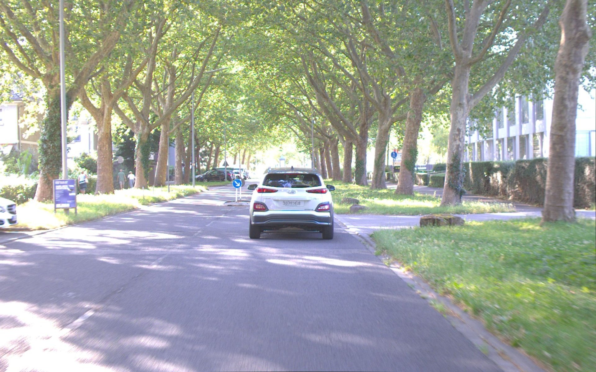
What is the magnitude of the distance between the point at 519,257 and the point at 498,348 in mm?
6698

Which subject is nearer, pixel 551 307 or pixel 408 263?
pixel 551 307

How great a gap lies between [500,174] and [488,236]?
3645cm

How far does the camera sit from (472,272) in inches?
552

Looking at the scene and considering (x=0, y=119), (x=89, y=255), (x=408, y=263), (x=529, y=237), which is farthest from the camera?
(x=0, y=119)

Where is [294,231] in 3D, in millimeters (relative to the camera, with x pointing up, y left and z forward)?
(-1036, 34, 22659)

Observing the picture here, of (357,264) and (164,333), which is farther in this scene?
(357,264)

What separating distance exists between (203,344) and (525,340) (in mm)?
2774

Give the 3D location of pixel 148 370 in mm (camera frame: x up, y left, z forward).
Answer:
(-1421, 1123, 8078)

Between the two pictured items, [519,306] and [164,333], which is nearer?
[164,333]

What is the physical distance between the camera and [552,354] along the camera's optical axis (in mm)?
8252

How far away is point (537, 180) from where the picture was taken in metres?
47.0

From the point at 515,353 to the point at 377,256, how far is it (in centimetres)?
973

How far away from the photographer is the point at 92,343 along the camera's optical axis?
30.3ft

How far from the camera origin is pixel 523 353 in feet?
29.1

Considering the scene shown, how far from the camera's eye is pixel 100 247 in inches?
813

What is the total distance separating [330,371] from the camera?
26.6 feet

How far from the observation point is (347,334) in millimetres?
9933

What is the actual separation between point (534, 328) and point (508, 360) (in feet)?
2.59

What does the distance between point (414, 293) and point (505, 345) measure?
3971mm

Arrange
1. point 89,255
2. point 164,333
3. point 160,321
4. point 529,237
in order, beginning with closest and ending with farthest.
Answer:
point 164,333 < point 160,321 < point 89,255 < point 529,237

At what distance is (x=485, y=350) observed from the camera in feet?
30.1

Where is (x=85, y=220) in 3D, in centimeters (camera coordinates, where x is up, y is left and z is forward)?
(-110, 611, 3089)
